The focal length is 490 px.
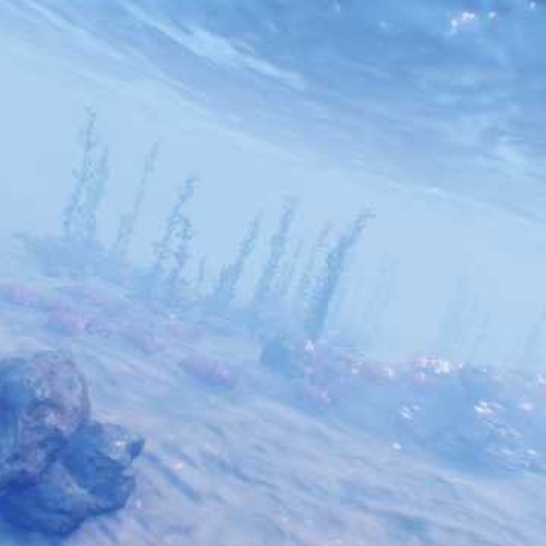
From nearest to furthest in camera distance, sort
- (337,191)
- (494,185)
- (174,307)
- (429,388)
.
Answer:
(429,388) → (174,307) → (494,185) → (337,191)

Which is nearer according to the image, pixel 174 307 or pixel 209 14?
pixel 209 14

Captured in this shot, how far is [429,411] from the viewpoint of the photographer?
22.6 metres

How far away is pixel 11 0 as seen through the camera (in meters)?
26.0

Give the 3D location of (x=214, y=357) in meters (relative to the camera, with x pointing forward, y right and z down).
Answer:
(21.36, -2.69, 3.82)

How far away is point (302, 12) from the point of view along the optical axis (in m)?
15.5

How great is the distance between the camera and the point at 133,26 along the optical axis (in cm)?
2305

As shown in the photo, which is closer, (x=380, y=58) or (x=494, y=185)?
(x=380, y=58)

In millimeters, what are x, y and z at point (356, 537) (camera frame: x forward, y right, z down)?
(11109, 1872, 6122)

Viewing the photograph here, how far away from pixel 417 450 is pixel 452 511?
632cm

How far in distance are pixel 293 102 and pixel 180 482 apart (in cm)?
2127

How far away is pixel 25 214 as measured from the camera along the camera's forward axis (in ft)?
129

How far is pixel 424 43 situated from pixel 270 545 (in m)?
13.9

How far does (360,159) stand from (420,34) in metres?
22.2

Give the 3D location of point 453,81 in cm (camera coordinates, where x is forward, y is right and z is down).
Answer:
(1688, 577, -615)

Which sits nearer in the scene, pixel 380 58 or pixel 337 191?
pixel 380 58

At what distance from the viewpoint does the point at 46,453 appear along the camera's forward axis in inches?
333

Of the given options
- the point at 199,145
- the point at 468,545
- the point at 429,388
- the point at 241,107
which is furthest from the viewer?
the point at 199,145

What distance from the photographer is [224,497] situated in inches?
444

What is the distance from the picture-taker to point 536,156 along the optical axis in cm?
2174

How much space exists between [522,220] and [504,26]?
93.6ft

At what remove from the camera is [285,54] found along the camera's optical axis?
64.6ft

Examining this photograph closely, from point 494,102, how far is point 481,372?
11.4 meters
